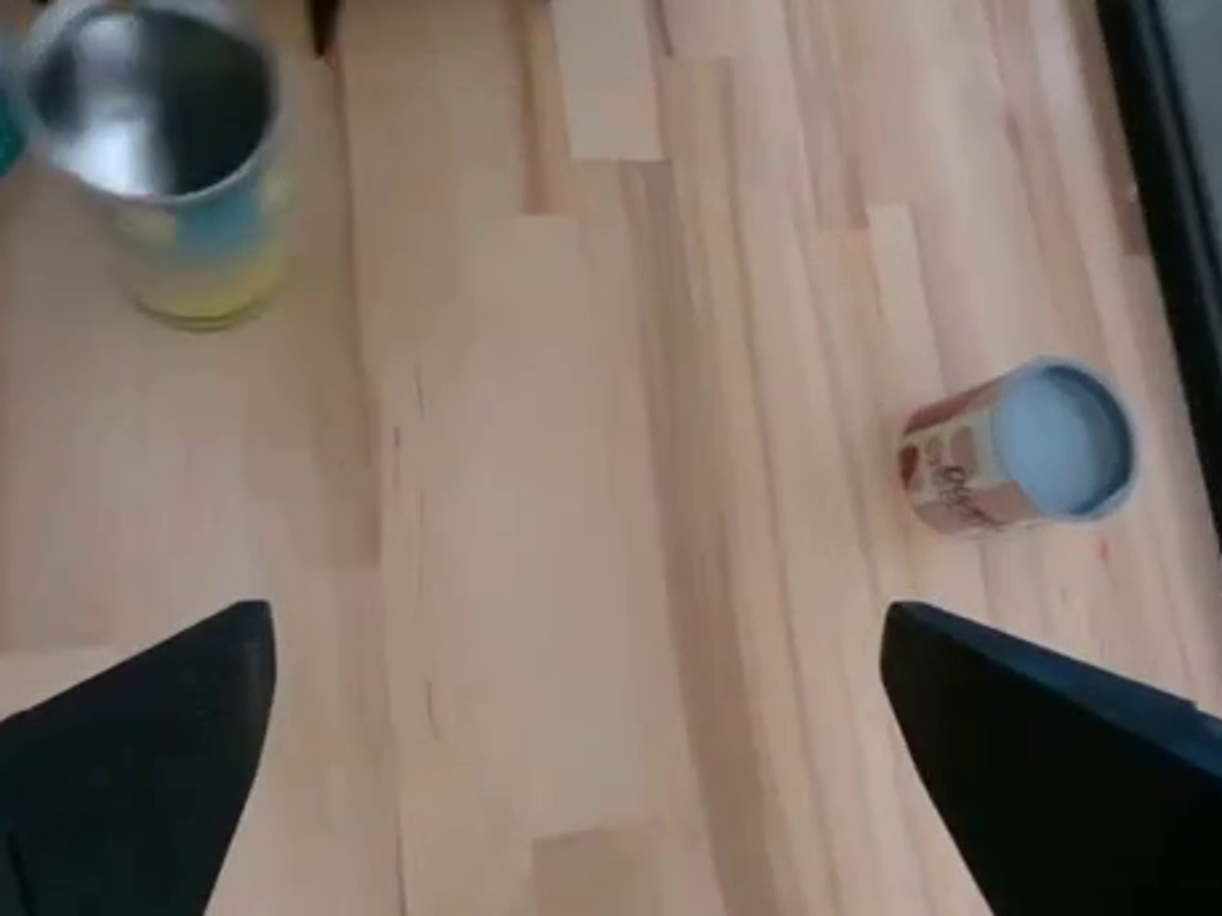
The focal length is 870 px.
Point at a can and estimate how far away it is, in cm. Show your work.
Location: (1023, 448)
Edges: (1007, 374), (1025, 522)
Span in pixels = √((1025 - 1007)² + (522 - 374)²) = 149 px
Real span ≈ 5.7 cm
Depth = focal length × real span / span in pixels = 870 × 5.7 / 149 = 33.3 cm
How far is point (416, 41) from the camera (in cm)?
36.0
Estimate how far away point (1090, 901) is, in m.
0.075
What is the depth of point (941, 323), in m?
0.390
